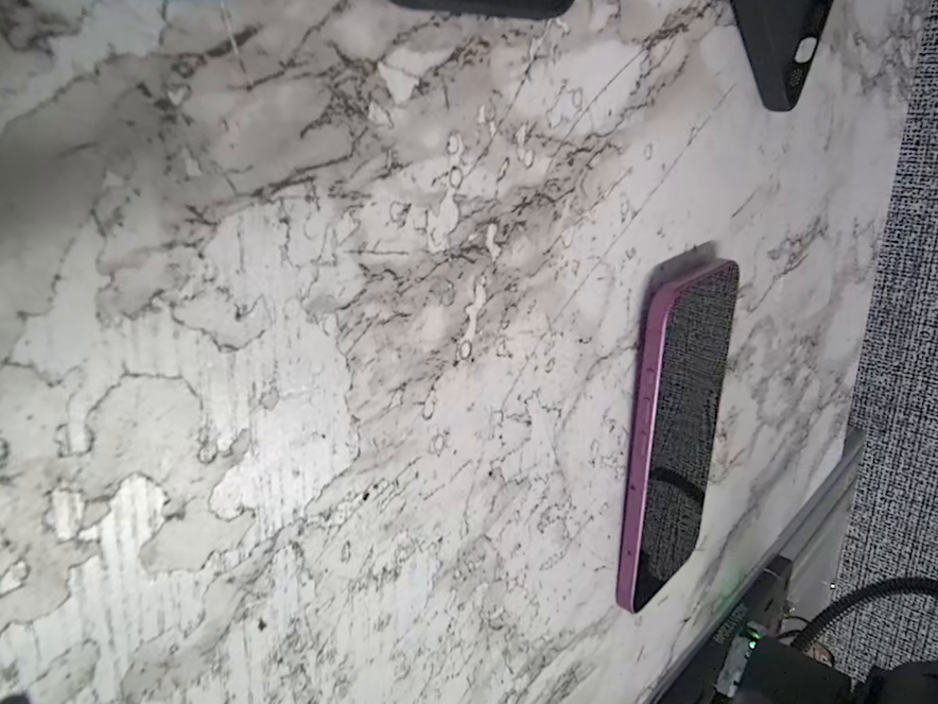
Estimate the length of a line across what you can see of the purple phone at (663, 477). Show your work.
Physical size ≈ 14.8 cm
Edge pixels: (643, 606), (697, 267)
Apparent size = √((697 - 643)² + (606 - 267)²) = 343 px
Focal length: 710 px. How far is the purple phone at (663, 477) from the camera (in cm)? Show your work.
Distance from the camera = focal length · physical size / apparent size = 710 · 14.8 / 343 = 30.6 cm
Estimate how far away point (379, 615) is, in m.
0.206
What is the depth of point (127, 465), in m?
0.140
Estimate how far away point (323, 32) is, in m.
0.151
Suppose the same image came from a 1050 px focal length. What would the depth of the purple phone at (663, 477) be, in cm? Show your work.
Distance from the camera = focal length · physical size / apparent size = 1050 · 14.8 / 343 = 45.3 cm
